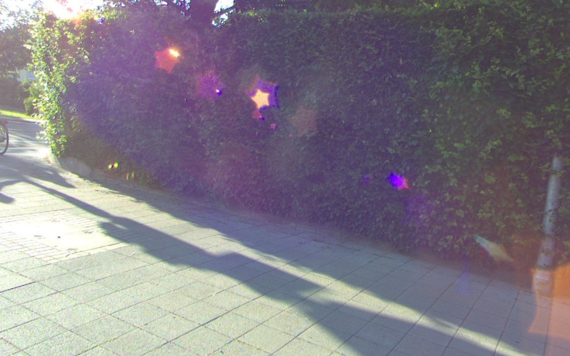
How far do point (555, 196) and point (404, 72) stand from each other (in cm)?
205

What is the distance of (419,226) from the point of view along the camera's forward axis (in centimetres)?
545

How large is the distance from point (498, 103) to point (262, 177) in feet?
10.5

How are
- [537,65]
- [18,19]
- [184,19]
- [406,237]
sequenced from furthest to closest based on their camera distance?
[18,19] → [184,19] → [406,237] → [537,65]

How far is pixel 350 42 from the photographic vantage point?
566 centimetres

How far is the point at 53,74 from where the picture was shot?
9401 mm

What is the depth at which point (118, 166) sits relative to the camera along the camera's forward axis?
27.6 ft

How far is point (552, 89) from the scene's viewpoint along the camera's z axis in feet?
14.9

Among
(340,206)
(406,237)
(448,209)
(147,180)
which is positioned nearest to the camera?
(448,209)

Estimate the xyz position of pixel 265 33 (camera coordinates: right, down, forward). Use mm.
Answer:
(-271, -1907, 6301)

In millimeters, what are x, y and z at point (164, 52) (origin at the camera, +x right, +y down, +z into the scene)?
(-1863, -1872, 7207)

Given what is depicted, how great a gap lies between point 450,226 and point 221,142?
3.46m

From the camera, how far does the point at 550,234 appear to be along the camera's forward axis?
466 cm

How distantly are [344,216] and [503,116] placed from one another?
227 centimetres

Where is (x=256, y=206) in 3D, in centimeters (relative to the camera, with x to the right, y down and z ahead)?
(-40, 39, 673)

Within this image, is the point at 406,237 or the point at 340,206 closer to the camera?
the point at 406,237

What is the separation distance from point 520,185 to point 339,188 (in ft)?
7.08

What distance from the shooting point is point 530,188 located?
477cm

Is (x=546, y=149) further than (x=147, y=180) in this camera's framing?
No

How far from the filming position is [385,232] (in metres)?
5.74

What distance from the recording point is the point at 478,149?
4.92 metres

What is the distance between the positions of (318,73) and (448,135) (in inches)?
70.8

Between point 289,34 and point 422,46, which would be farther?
point 289,34
